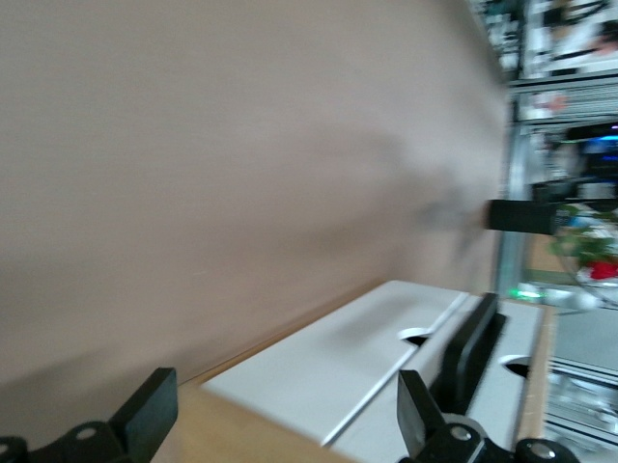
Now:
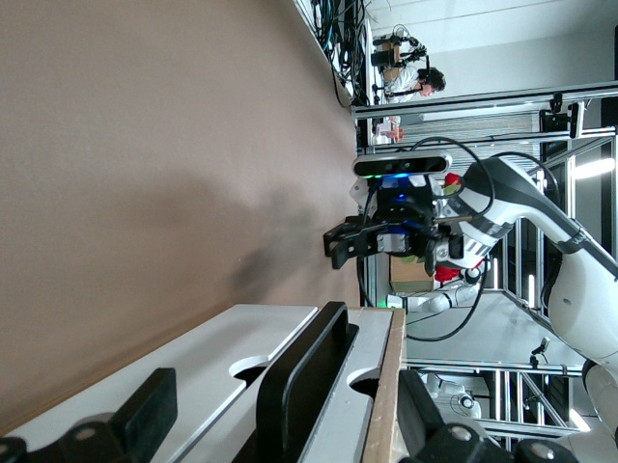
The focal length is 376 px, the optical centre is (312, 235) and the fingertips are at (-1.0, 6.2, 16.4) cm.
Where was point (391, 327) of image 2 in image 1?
[540, 323]
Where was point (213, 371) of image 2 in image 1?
[386, 335]
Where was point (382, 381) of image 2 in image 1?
[534, 368]
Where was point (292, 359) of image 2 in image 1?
[464, 335]
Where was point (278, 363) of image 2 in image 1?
[456, 337]
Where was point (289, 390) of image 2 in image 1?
[467, 360]
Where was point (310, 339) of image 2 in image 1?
[474, 322]
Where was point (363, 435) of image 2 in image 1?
[517, 405]
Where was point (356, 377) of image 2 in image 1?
[508, 360]
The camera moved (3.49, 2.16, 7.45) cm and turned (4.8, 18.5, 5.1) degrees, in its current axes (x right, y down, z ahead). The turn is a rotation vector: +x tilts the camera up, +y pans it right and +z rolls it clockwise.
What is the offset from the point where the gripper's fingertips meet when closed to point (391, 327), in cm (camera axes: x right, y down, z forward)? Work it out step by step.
Match in image 1: (540, 323)
Lens distortion: small, but the parallax is too slight for a reliable depth
Estimated depth ≈ 33.5 cm
Right of the camera = (x - centre x) × depth / focal length = (391 - 312) × 33.5 / 376 = 7.0 cm
Down from the camera = (y - centre y) × depth / focal length = (327 - 235) × 33.5 / 376 = 8.2 cm
Offset = (right, down, depth) - fingertips = (7.0, 8.2, 33.5) - (-1.0, 6.2, 16.4) = (8.0, 2.0, 17.1) cm
Would the fingertips close on that exact spot? no
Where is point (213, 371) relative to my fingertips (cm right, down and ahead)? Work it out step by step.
Match in image 1: (386, 335)
Lens distortion: small
Corrected for the turn = (386, 335) rotated by (-4.8, -18.5, -5.1) degrees = (274, 366)
Disparity in x = 274 - 213 = 61 px
Pixels from centre = 274 - 312 = -38 px
Depth = (focal length × move right - pixels from centre × move ahead) / disparity = (376 × 3.49 - (-38) × 7.45) / 61 = (1312.24 - (-283.1)) / 61 = 1595.34 / 61 = 26.2 cm
Right of the camera = (x - centre x) × depth / focal length = (213 - 312) × 26.2 / 376 = -6.9 cm
Down from the camera = (y - centre y) × depth / focal length = (371 - 235) × 26.2 / 376 = 9.5 cm
Offset = (right, down, depth) - fingertips = (-6.9, 9.5, 26.2) - (-1.0, 6.2, 16.4) = (-5.9, 3.3, 9.8) cm
Would the fingertips close on that exact spot? no
